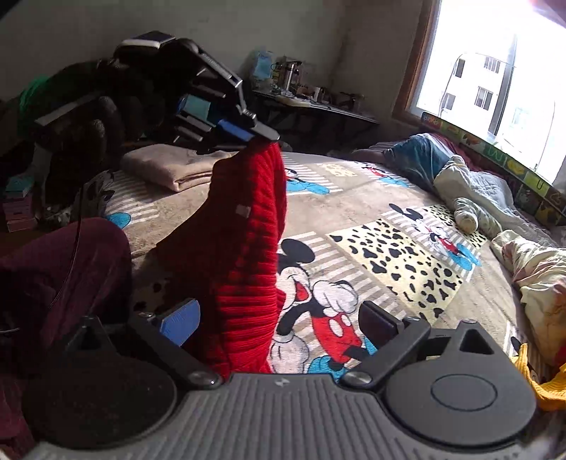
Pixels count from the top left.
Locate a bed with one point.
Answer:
(353, 209)
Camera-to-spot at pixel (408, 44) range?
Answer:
1484 mm
